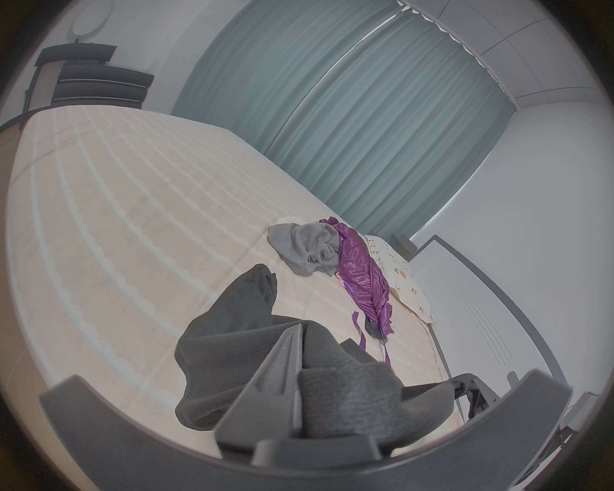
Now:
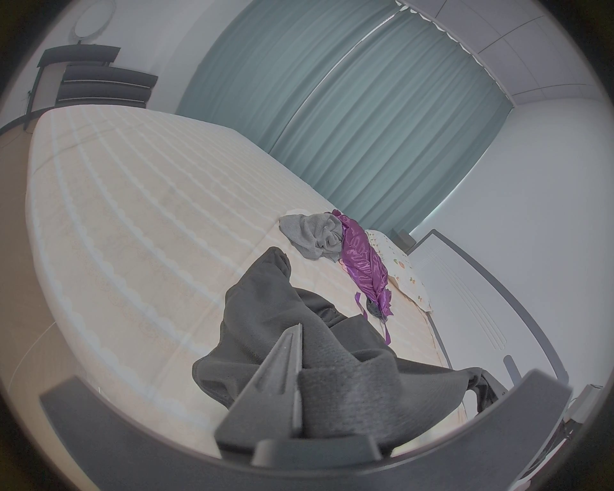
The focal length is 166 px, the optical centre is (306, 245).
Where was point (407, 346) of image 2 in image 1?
[408, 366]
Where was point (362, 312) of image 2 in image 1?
[359, 334]
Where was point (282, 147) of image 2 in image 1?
[279, 148]
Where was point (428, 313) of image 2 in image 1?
[429, 324]
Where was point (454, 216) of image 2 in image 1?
[456, 221]
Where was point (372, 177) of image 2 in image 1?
[371, 180]
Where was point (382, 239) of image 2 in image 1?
[382, 246]
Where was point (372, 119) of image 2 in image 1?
[372, 120]
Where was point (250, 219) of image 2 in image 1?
[233, 230]
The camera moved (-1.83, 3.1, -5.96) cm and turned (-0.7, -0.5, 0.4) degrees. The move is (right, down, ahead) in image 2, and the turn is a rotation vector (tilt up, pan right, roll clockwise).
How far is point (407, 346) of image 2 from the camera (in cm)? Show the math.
Match in image 1: (408, 366)
Lens distortion: too large to triangulate
Estimated depth ≈ 45.9 cm
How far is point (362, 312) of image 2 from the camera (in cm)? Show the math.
Match in image 1: (359, 334)
Lens distortion: too large to triangulate
Estimated depth ≈ 44.4 cm
